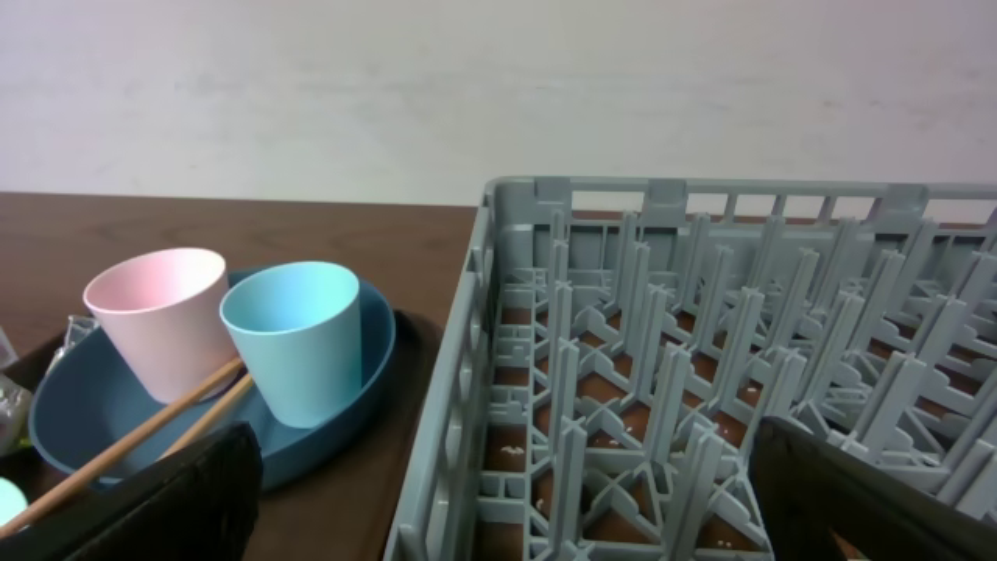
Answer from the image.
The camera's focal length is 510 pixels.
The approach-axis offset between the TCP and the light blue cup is 0.21 metres.
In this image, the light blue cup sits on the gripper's left.
